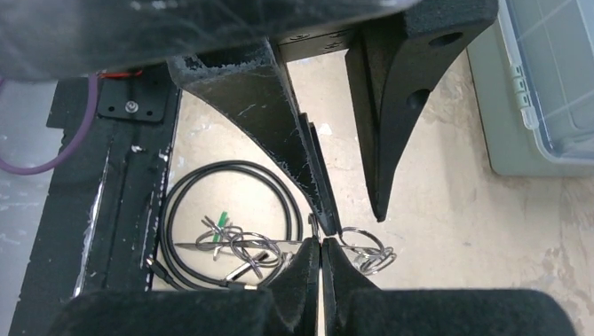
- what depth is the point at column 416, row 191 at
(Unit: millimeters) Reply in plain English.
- Seen from the camera, the point at column 416, row 191 lies at a depth of 490 millimeters.
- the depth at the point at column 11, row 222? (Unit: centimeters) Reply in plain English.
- From the lens, the point at column 11, row 222 is about 39.7 centimeters away.
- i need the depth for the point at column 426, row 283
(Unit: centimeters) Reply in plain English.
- The point at column 426, row 283 appears at a camera distance of 45.5 centimeters.
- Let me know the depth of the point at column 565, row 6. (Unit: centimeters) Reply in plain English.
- In this image, the depth of the point at column 565, row 6 is roughly 39.2 centimeters.
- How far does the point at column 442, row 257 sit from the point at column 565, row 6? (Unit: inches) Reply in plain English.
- As the crow flies, the point at column 565, row 6 to the point at column 442, row 257 is 12.5 inches.
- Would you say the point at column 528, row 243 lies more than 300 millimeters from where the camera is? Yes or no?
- Yes
